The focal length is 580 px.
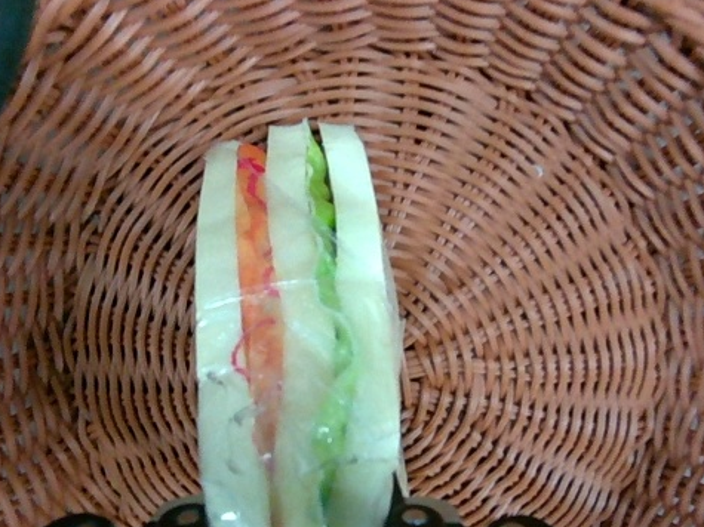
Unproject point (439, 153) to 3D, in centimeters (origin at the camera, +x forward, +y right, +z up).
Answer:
(19.6, 3.0, 3.7)

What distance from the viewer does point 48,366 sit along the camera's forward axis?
0.679 ft

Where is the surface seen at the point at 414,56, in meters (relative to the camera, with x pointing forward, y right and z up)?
(0.194, 0.021, 0.069)

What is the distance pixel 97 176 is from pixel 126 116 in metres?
0.025

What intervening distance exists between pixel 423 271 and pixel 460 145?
44 millimetres

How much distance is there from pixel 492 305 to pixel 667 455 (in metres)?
0.084

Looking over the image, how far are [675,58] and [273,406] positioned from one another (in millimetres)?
139

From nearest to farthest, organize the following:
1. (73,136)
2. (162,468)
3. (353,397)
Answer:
(353,397) < (73,136) < (162,468)

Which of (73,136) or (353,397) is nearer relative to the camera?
(353,397)

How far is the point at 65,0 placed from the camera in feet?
0.508

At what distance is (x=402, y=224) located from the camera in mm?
197

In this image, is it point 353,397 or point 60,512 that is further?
point 60,512

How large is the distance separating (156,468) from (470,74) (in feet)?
0.594

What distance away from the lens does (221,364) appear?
0.126 m

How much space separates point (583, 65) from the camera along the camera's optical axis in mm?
172

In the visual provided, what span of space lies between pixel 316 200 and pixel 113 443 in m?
0.131

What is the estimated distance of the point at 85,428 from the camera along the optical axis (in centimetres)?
21.4

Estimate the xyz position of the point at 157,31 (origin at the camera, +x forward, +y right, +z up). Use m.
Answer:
(0.172, -0.057, 0.068)

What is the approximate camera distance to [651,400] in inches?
8.00

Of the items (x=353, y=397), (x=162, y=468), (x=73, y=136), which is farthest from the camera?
(x=162, y=468)

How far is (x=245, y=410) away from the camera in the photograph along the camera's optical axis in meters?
0.122

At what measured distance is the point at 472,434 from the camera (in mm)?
203
